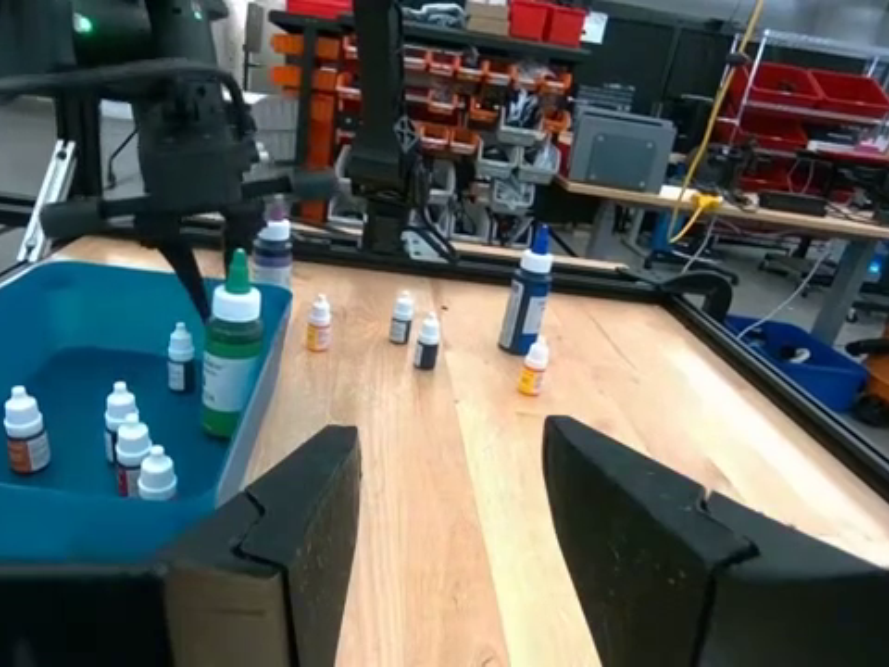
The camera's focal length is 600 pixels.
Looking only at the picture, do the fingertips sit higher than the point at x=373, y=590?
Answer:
Yes.
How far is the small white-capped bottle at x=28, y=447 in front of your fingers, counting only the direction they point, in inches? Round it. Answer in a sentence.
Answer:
Measured along the approach axis, the fingertips are short of the small white-capped bottle at x=28, y=447 by 7 inches.
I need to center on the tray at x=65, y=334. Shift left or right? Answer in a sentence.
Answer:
To bring the tool in line with the tray at x=65, y=334, nudge it left.
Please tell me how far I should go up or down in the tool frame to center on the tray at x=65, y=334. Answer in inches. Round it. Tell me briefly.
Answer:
Move the gripper 4 inches down.
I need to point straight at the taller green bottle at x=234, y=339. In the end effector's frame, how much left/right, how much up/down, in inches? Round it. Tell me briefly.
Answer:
You'd move 4 inches left and 3 inches down.
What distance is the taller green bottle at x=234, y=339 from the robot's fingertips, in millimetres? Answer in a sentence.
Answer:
Distance from the claw tips to the taller green bottle at x=234, y=339 is estimated at 261 millimetres.
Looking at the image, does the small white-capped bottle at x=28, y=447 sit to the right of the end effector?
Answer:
no
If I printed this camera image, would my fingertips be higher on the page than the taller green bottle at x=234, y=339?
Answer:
No.
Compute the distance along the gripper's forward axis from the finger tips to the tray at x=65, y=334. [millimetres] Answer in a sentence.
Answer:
Counting only the direction the gripper points, the tray at x=65, y=334 is ahead of the jaw tips by 322 millimetres.
